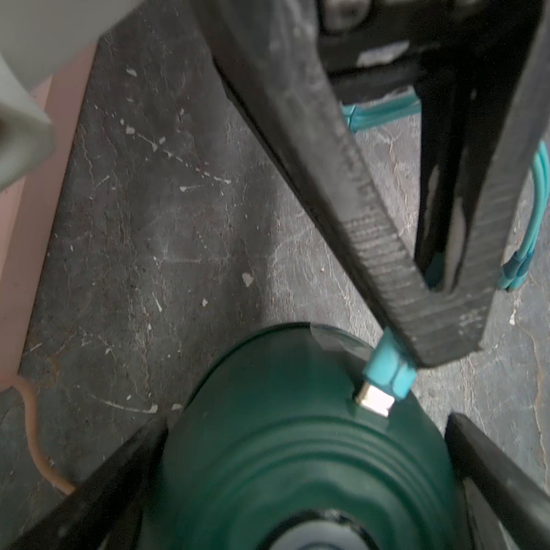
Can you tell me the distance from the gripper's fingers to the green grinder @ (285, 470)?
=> 0.033 meters
